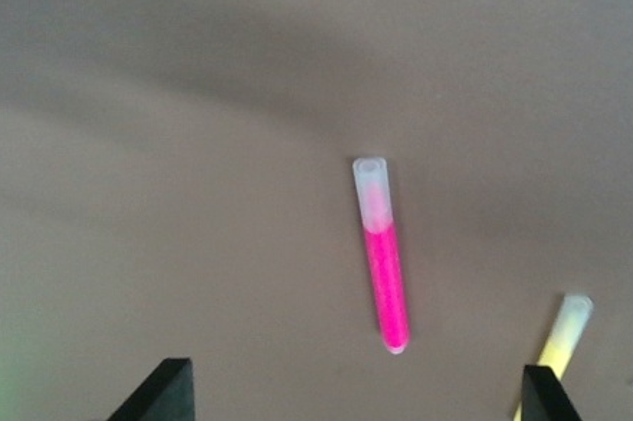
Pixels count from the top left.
Question for the scene: gripper goes 80 mm ahead in its facing direction — is the pink marker seen at (370, 170) still beyond it? Answer in JSON.
=> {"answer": true}
Does the ray from the fingers go within 47 mm of the pink marker seen at (370, 170)? Answer in JSON.
=> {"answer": false}
